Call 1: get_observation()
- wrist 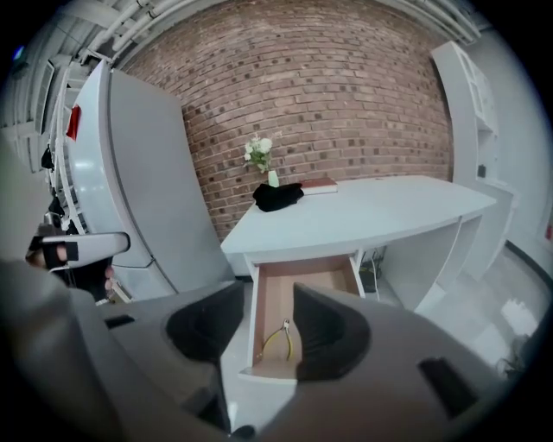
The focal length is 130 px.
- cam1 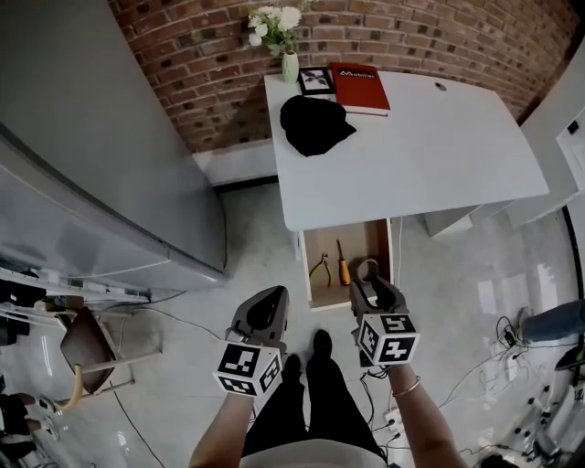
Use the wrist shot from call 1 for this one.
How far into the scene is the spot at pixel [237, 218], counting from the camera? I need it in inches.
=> 35.5 in.
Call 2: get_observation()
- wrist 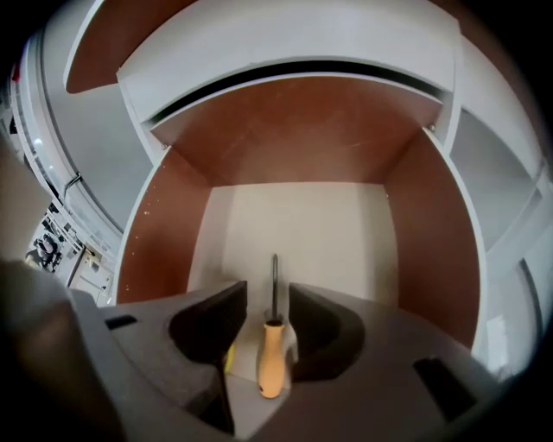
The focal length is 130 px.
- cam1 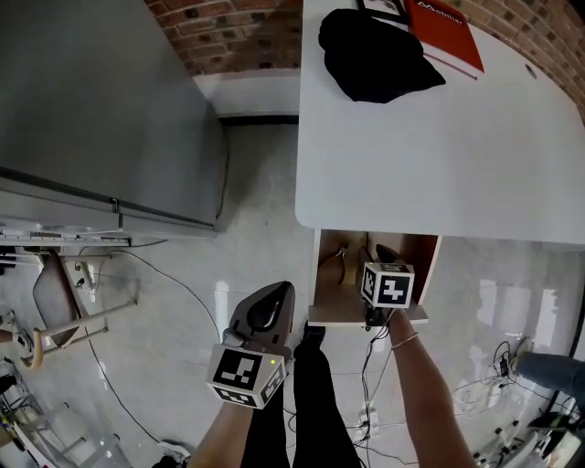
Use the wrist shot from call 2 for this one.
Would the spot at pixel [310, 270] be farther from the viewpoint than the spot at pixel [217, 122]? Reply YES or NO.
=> YES.
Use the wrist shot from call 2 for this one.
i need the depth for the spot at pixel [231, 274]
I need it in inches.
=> 6.5 in.
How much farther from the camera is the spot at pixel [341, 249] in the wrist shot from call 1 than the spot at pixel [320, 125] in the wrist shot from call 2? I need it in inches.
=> 8.1 in.
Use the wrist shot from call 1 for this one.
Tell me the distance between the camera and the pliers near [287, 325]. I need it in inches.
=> 13.5 in.
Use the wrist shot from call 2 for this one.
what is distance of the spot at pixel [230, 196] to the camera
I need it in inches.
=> 8.2 in.
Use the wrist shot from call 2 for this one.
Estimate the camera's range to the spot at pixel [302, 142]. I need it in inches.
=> 4.9 in.
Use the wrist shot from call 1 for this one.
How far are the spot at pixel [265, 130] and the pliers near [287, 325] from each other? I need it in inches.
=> 35.9 in.
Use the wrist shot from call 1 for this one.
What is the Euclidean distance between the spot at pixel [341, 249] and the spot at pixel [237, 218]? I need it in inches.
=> 29.0 in.
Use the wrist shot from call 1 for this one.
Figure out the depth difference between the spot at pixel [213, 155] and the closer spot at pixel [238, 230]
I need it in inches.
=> 14.5 in.
